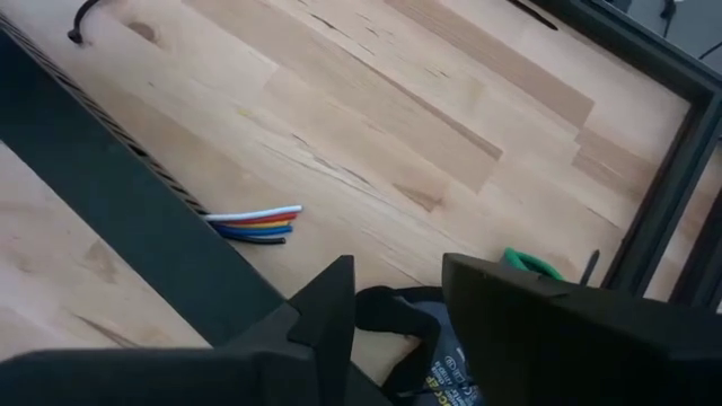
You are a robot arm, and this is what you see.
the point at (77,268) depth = 27cm.
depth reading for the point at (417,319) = 27cm.
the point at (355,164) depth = 30cm.
